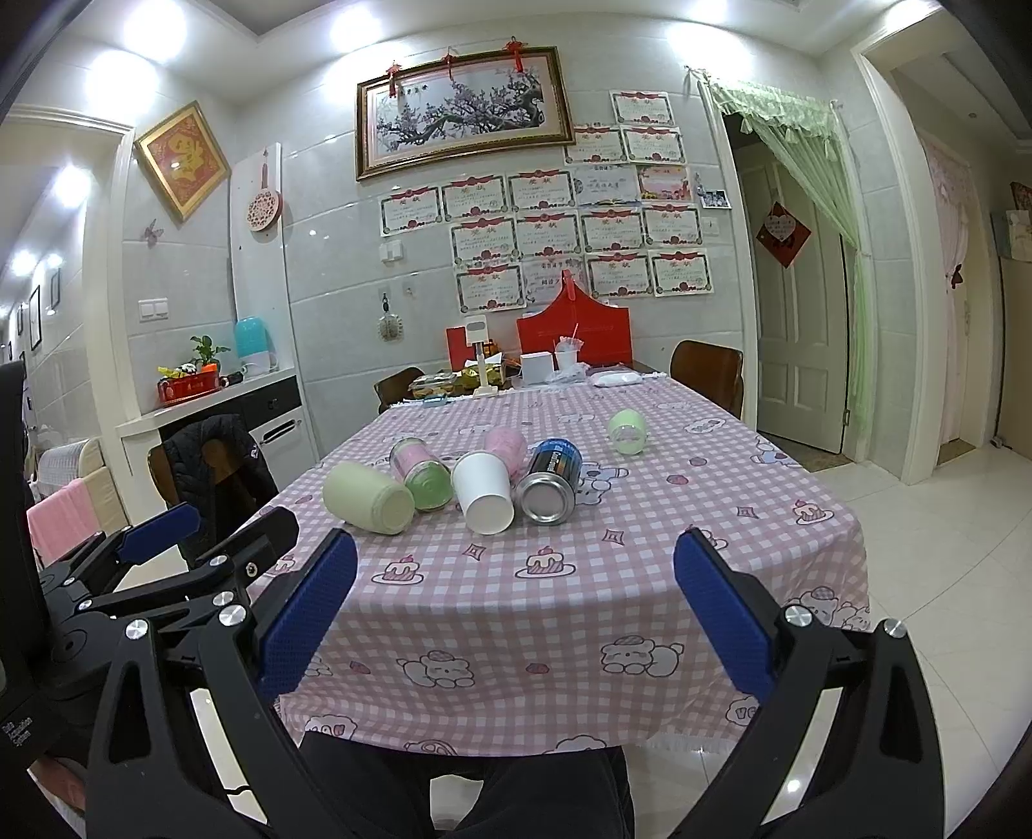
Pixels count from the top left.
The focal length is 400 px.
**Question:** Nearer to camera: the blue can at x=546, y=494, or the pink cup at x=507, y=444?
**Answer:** the blue can

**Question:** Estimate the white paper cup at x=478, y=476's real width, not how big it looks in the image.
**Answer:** 59 mm

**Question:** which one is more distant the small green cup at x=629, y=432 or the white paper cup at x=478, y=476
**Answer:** the small green cup

